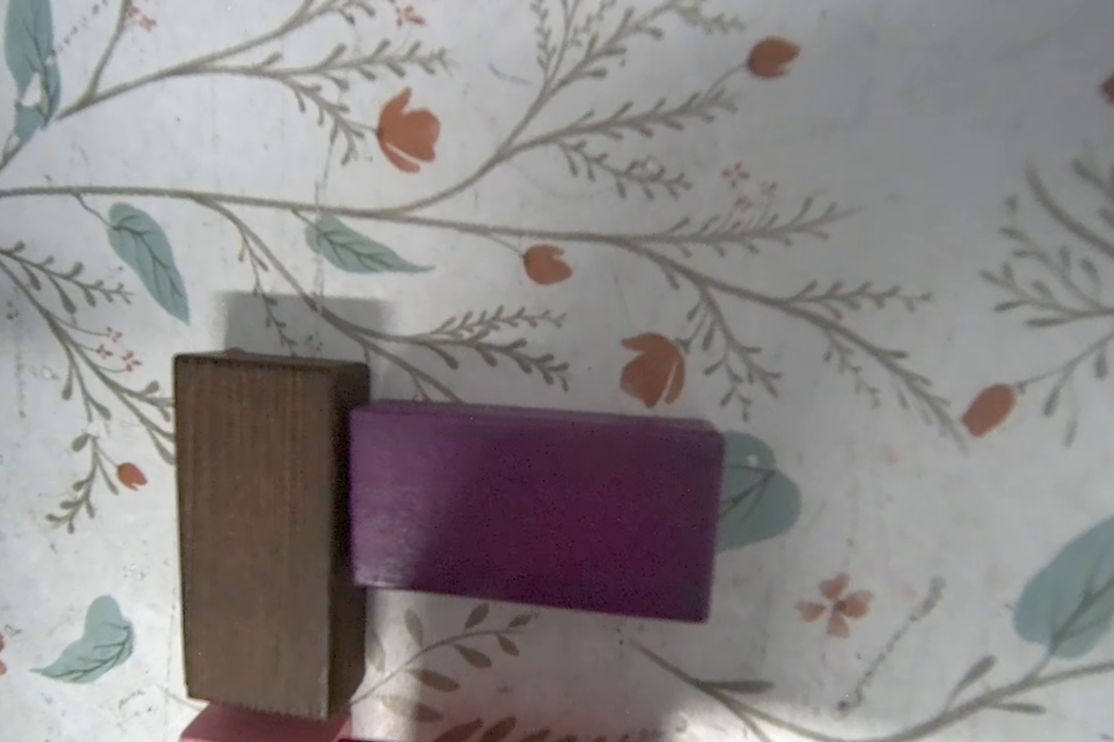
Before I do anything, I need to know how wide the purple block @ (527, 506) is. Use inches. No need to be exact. 1
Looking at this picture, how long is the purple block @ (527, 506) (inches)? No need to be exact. 2
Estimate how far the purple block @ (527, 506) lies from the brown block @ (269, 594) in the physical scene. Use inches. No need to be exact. 2
